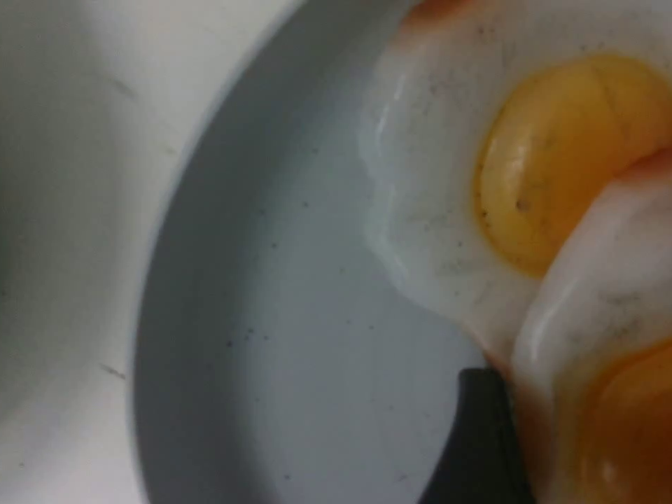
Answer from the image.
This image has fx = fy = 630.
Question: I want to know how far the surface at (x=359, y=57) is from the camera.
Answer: 11 cm

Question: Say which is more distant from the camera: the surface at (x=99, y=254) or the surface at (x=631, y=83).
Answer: The surface at (x=99, y=254)

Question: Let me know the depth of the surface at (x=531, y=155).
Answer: 11 cm

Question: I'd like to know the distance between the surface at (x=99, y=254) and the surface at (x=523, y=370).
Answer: 8 cm

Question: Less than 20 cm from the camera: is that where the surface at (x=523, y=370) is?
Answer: Yep

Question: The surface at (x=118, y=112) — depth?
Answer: 12 cm

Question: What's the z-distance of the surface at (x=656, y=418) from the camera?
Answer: 10 cm

